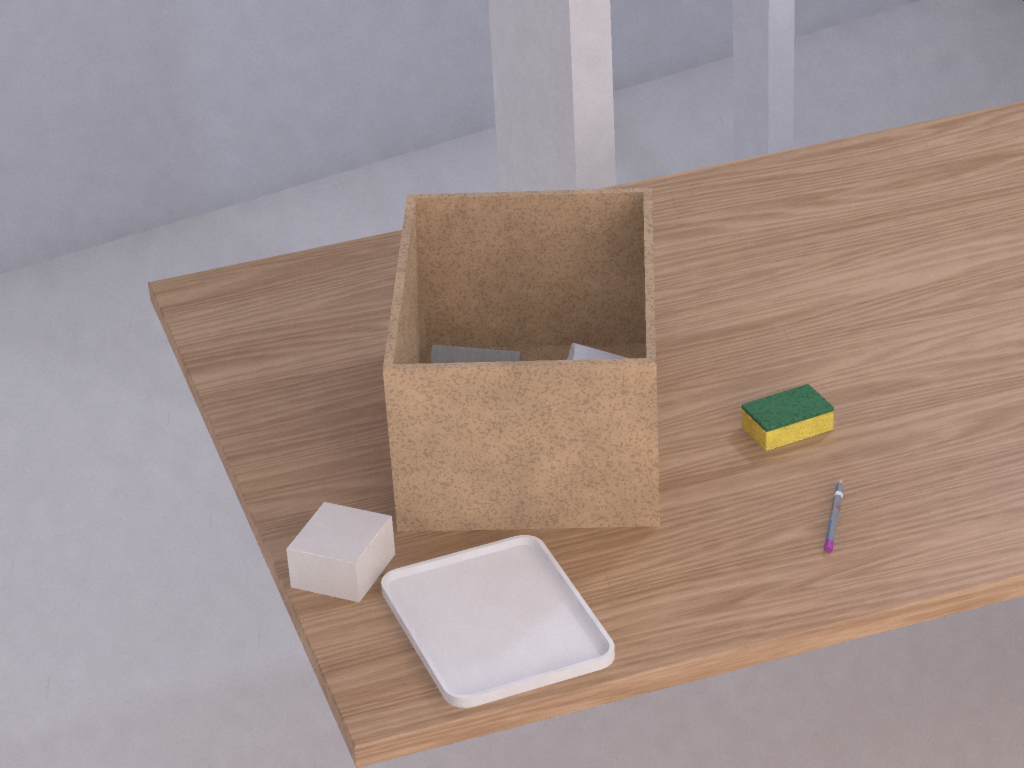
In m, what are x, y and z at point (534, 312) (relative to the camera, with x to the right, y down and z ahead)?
(0.028, -0.090, 3.270)

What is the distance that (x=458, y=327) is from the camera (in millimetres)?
3286

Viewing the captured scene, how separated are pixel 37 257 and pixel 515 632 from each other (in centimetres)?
269.4

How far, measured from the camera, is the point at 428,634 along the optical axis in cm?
281.2

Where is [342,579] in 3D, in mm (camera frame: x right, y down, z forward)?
(-186, 215, 2862)

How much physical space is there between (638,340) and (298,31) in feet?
7.303

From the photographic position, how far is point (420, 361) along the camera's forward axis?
3.207m

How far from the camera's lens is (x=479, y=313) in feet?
10.740

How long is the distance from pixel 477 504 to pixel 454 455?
0.071m

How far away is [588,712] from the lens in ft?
13.151

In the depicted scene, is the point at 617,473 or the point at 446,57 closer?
the point at 617,473

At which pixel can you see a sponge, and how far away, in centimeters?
[787,417], 307.7 centimeters

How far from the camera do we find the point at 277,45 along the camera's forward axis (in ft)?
17.444

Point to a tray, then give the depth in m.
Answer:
[496,621], 2.826 m

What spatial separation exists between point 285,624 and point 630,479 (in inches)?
56.06

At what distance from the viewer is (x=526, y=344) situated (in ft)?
10.814

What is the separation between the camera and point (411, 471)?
293.3 cm

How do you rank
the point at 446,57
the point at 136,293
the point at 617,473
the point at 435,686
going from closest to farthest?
the point at 435,686
the point at 617,473
the point at 136,293
the point at 446,57

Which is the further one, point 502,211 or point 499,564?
point 502,211
